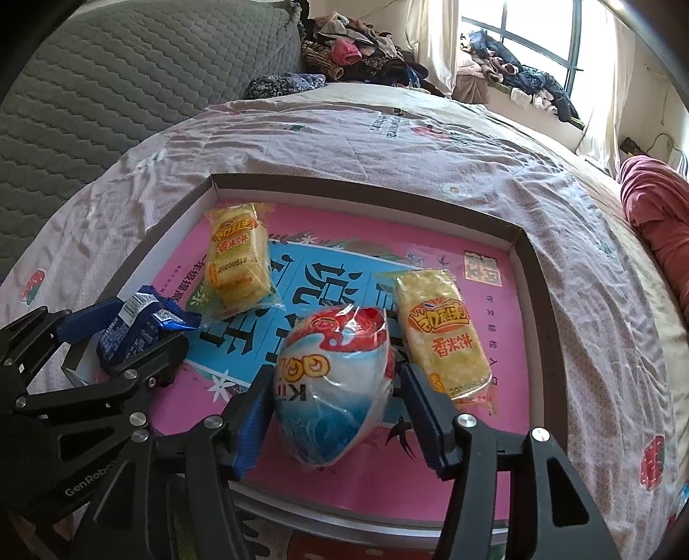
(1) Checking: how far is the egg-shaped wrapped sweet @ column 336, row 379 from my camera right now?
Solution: 0.087 meters
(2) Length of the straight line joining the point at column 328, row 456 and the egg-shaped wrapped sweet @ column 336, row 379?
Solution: 0.031 meters
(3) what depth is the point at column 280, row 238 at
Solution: 0.203 meters
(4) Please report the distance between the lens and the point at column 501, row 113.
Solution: 1.560 meters
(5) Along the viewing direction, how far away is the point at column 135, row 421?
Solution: 0.063 meters
